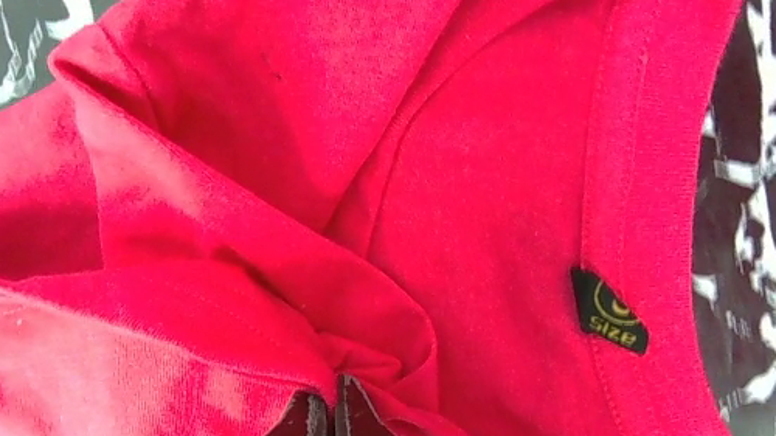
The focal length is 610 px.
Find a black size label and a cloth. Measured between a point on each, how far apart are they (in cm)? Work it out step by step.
Black size label: at (609, 311), depth ~ 13.9 cm
Cloth: at (224, 242), depth ~ 13.1 cm
Difference across the image ~ 8.8 cm
Depth difference = 13.9 - 13.1 = 0.8 cm
Total distance = sqrt(difference across the image**2 + depth difference**2) = sqrt(8.8**2 + 0.8**2) = 8.8 cm
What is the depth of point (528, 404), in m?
0.144
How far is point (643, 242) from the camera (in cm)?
13.5
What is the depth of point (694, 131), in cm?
12.8
